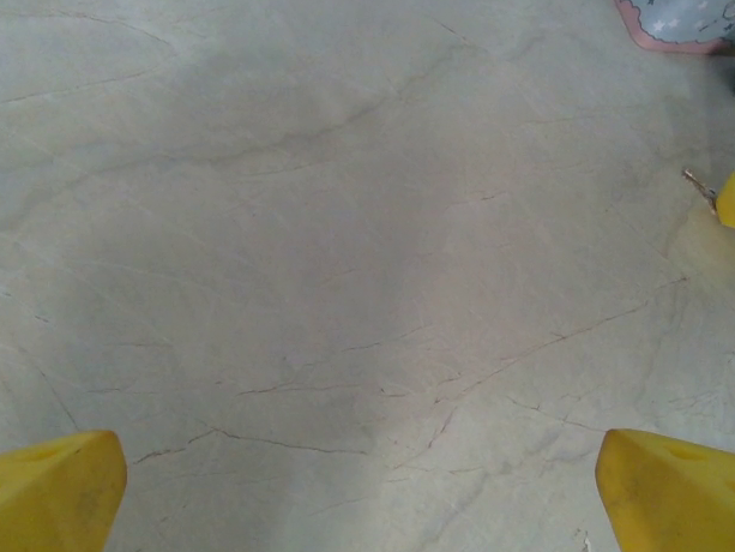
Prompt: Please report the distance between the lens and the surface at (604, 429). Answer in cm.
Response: about 22.1 cm

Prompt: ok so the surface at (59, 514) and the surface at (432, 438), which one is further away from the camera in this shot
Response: the surface at (432, 438)

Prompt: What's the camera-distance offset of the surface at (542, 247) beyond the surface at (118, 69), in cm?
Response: about 3.4 cm

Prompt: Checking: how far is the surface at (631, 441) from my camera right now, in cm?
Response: about 8.5 cm

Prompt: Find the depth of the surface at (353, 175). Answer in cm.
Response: about 22.9 cm

